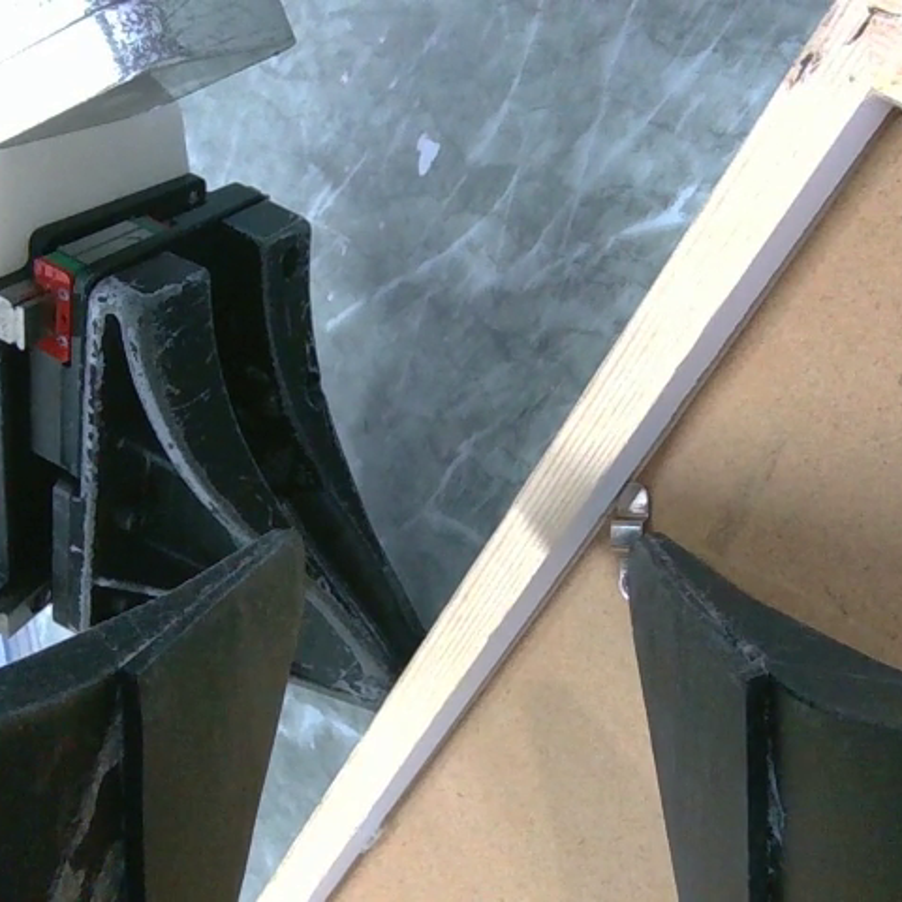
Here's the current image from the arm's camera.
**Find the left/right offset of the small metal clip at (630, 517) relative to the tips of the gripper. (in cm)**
right 3.1

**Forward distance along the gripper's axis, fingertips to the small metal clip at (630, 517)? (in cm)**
0.9

